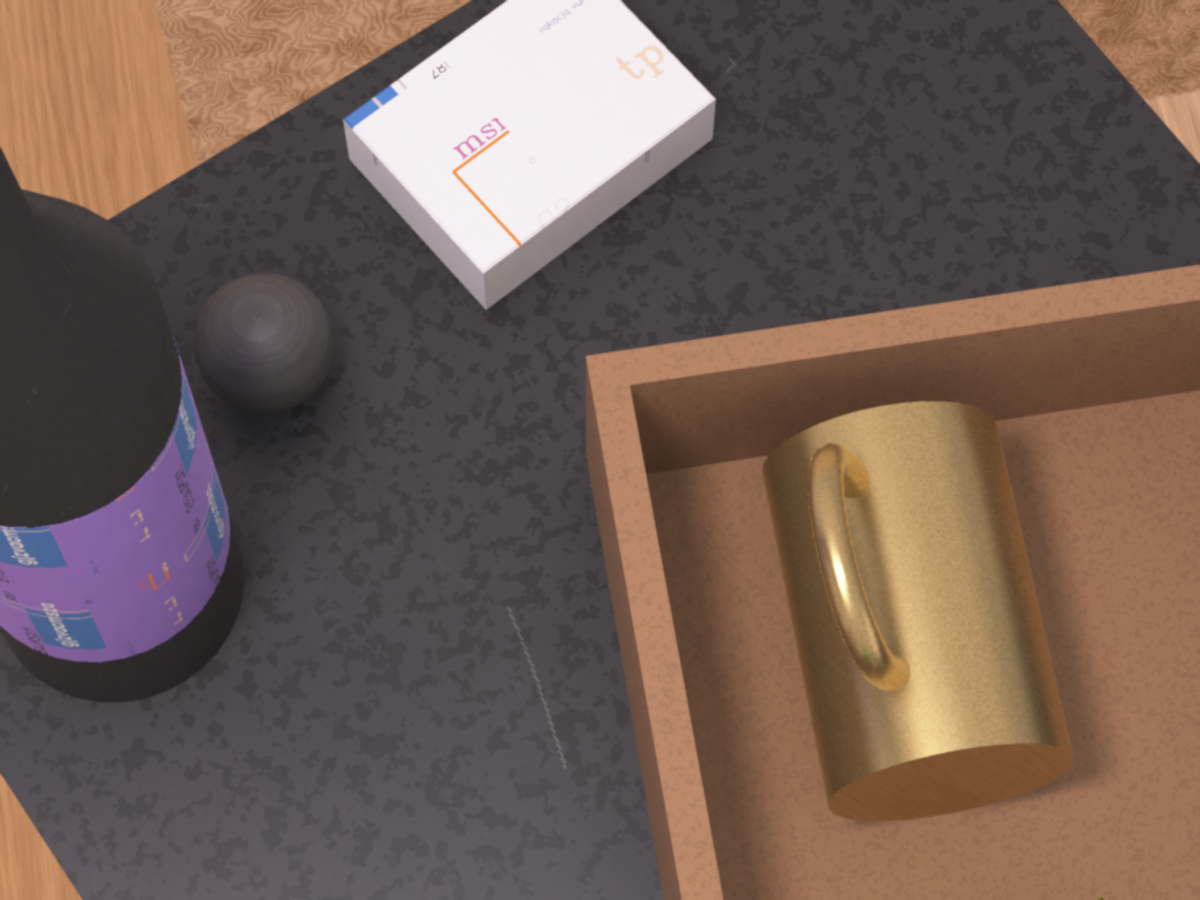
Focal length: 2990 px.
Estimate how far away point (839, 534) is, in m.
0.803
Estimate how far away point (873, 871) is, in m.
0.872
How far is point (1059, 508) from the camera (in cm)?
91.4
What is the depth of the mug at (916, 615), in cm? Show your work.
True size ≈ 12.1 cm
Edge pixels: (875, 407), (956, 811)
Apparent size = √((956 - 875)² + (811 - 407)²) = 412 px
Depth = focal length · true size / apparent size = 2990 · 12.1 / 412 = 87.8 cm
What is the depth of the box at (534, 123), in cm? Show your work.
True size ≈ 9.7 cm
Edge pixels: (406, 220), (652, 35)
Apparent size = √((652 - 406)² + (220 - 35)²) = 308 px
Depth = focal length · true size / apparent size = 2990 · 9.7 / 308 = 94.2 cm
